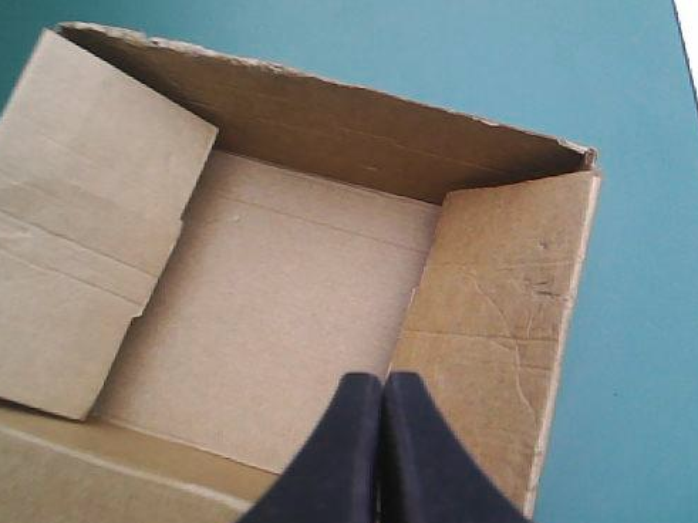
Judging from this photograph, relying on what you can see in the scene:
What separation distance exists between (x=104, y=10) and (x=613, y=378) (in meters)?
0.41

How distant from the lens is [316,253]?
423mm

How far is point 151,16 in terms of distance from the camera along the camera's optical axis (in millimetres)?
493

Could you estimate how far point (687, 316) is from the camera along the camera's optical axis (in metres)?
0.41

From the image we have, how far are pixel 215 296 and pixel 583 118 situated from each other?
0.26 m

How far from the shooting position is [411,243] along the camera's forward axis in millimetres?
422

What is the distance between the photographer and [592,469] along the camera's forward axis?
1.274 ft

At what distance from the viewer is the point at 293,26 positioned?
482mm

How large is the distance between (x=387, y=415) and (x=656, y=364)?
13.65 inches

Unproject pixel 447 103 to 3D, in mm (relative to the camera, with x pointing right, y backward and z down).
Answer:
(64, -457, -104)

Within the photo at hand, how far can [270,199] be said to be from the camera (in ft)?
1.43

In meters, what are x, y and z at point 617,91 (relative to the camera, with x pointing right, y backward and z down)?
(0.175, -0.451, -0.111)

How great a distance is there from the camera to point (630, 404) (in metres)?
0.40

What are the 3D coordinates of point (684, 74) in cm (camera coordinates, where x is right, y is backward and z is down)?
(21.9, -45.2, -12.2)

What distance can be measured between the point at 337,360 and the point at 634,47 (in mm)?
284

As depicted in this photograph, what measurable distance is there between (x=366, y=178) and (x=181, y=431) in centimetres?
17.8

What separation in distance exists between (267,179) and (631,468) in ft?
0.88

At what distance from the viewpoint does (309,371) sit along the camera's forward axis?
40.3 centimetres
